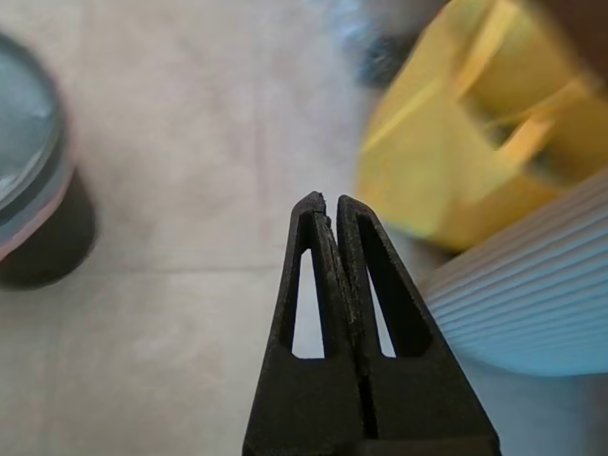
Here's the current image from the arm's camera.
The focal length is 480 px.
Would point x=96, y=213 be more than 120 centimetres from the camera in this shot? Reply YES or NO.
NO

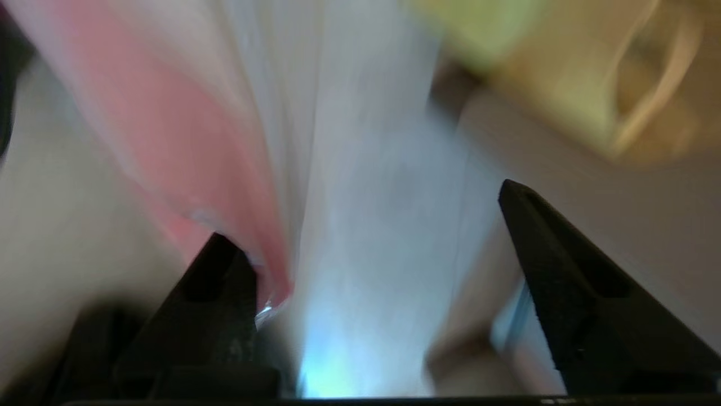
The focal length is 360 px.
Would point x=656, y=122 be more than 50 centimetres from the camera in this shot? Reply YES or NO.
NO

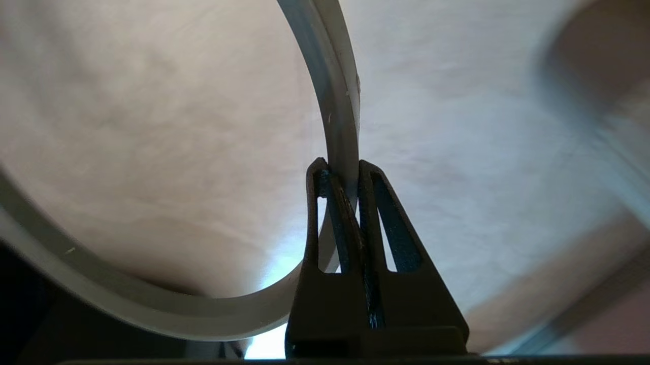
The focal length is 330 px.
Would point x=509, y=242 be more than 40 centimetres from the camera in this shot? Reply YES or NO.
YES

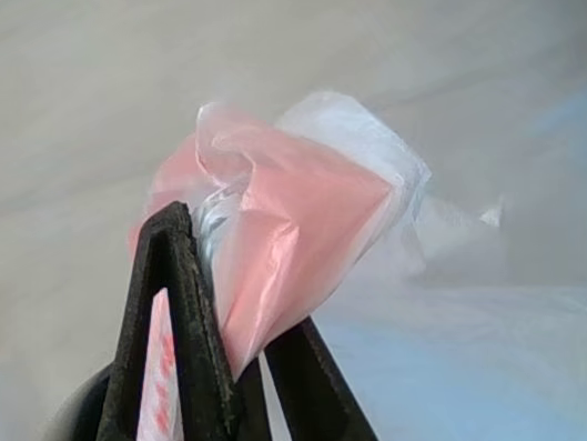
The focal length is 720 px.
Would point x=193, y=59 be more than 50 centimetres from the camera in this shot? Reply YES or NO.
YES

